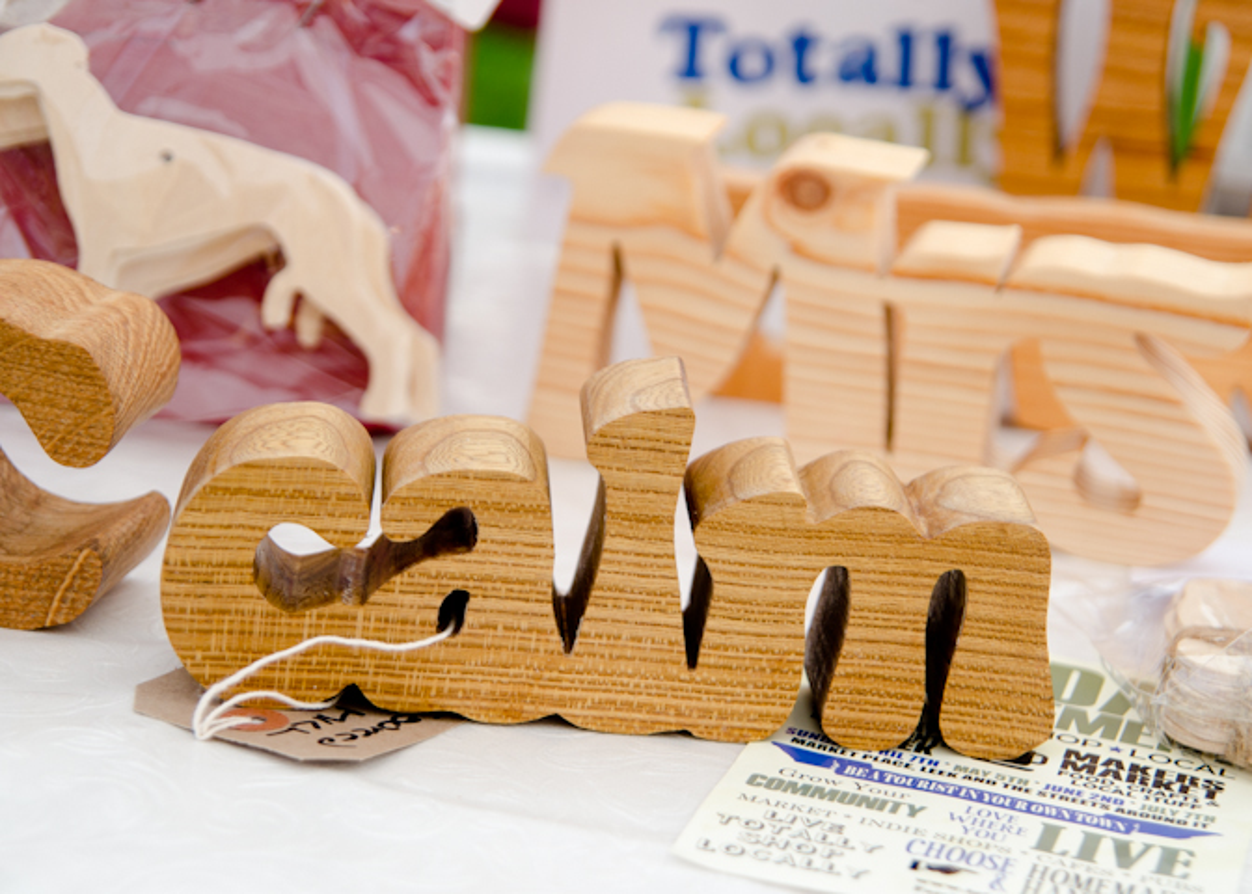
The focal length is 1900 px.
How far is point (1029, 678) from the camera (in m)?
0.439
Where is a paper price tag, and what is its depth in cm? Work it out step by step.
Position in the image: (295, 725)
Edges: (135, 703), (462, 721)
Apparent size = sqrt((462 - 135)**2 + (721 - 703)**2) = 327 px
True size ~ 7.4 cm
Depth = focal length * true size / apparent size = 1900 * 7.4 / 327 = 43.0 cm
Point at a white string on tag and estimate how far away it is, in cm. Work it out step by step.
Position in the image: (215, 691)
Edges: (192, 716), (459, 624)
Apparent size = sqrt((459 - 192)**2 + (716 - 624)**2) = 282 px
True size ~ 6.2 cm
Depth = focal length * true size / apparent size = 1900 * 6.2 / 282 = 41.8 cm
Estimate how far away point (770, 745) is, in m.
0.443
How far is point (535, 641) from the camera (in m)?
0.436
